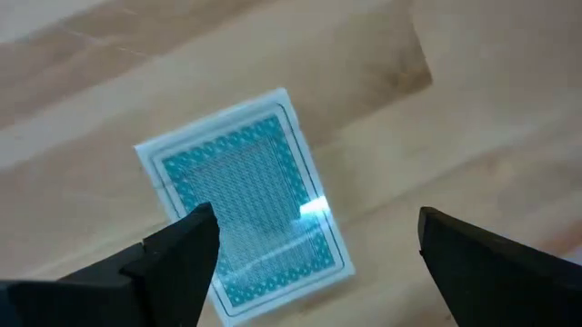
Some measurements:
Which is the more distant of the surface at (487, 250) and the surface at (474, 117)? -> Between the surface at (474, 117) and the surface at (487, 250), the one that lies farther from the camera is the surface at (474, 117).
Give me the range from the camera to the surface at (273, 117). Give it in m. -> From where the picture was taken, the surface at (273, 117) is about 0.132 meters away.
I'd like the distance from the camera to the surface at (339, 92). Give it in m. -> From the viewpoint of this photo, the surface at (339, 92) is 0.134 meters away.
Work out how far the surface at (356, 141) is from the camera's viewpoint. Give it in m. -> From where the picture was taken, the surface at (356, 141) is about 0.139 meters away.
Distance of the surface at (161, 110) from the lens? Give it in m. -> The range from the camera to the surface at (161, 110) is 0.123 meters.
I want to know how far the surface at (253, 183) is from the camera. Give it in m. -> By my estimate, the surface at (253, 183) is 0.134 meters from the camera.
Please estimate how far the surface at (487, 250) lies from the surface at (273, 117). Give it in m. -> The 3D distance between the surface at (487, 250) and the surface at (273, 117) comes to 0.093 meters.
